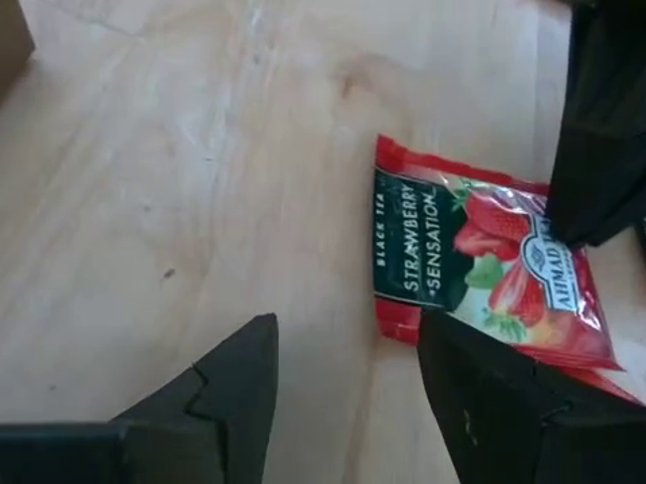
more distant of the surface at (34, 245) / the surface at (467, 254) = the surface at (467, 254)
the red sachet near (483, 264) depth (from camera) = 133 mm
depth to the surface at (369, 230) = 130 mm
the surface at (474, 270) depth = 132 mm
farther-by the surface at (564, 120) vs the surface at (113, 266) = 26 mm
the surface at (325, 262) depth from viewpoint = 122 mm
